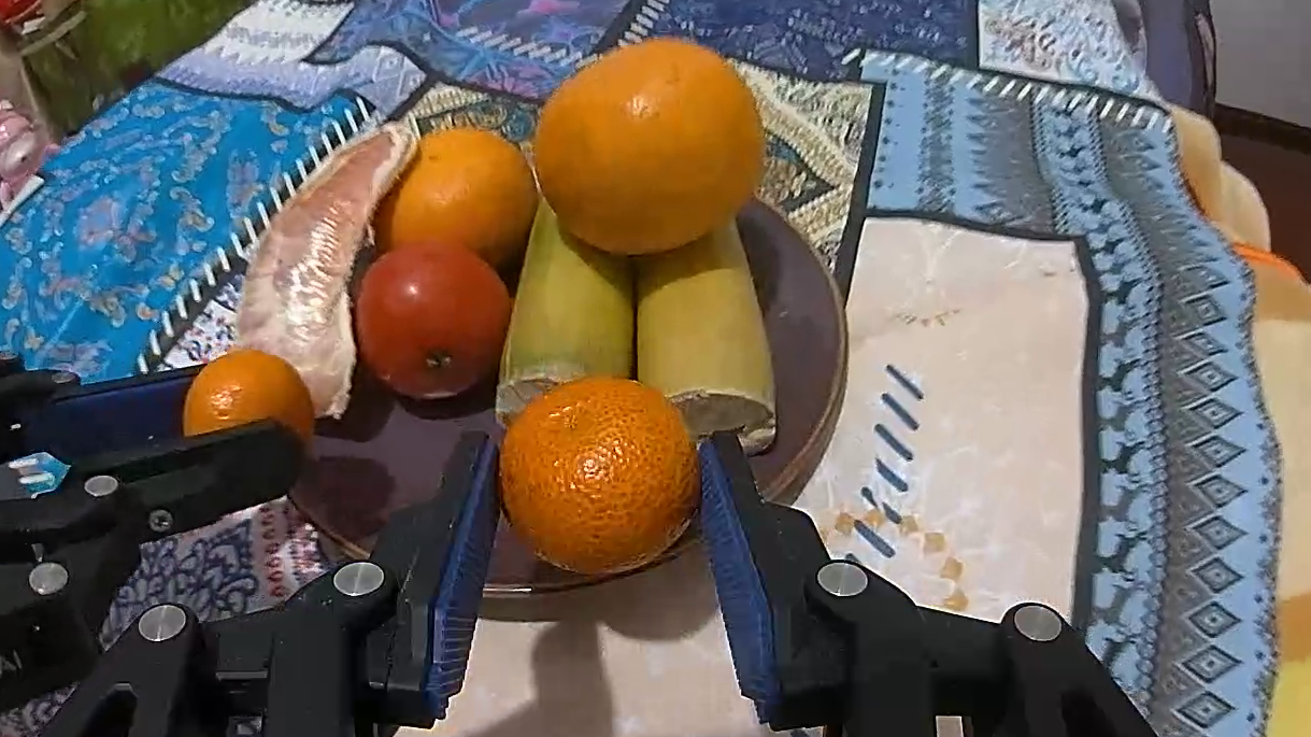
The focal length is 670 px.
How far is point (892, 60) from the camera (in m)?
0.318
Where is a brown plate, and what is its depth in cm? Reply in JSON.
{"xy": [375, 462], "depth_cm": 18.9}
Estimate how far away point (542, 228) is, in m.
0.215
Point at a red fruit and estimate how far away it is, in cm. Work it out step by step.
Location: (429, 311)
Edges: (433, 242), (433, 397)
Size in the image = 397 - 242 = 155 px
Real size: about 4.5 cm
Distance = focal length * real size / size in the image = 670 * 4.5 / 155 = 19.5 cm
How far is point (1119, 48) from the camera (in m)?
0.277
